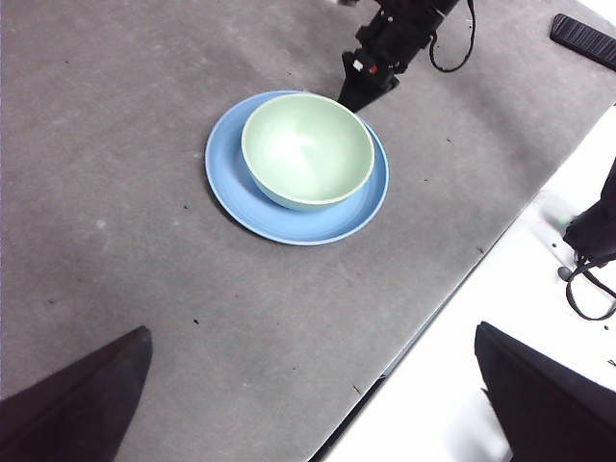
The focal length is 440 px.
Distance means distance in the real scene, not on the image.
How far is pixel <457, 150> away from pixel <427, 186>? That's roughly 0.080 m.
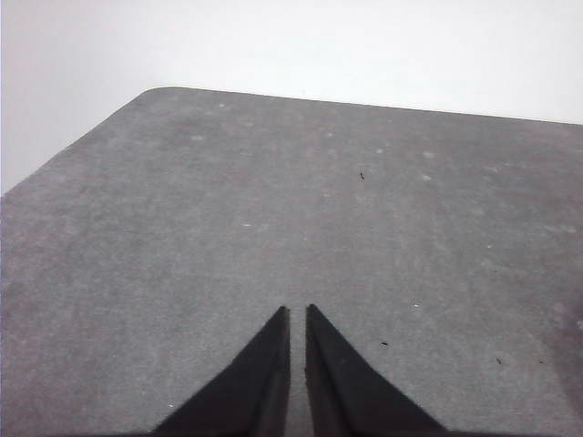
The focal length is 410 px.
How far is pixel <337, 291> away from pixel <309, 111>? That's roughly 0.425 m.
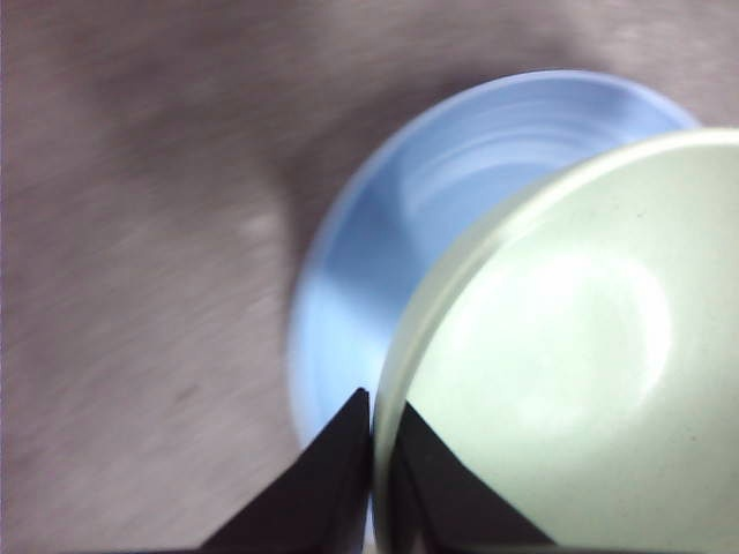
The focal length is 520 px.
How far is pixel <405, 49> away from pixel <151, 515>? That's roughly 0.207 m.
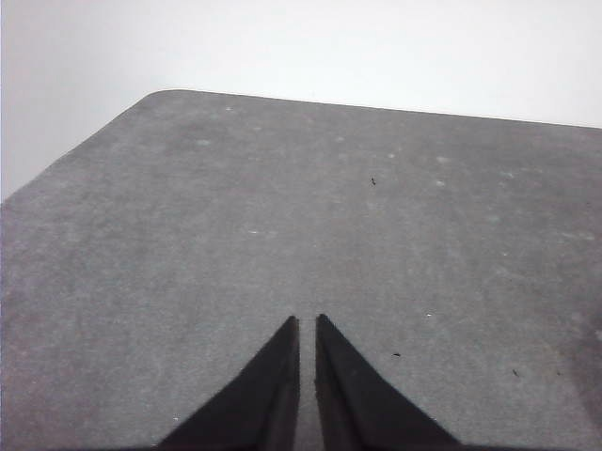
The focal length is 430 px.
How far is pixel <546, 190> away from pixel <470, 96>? That's roughly 0.264 m.
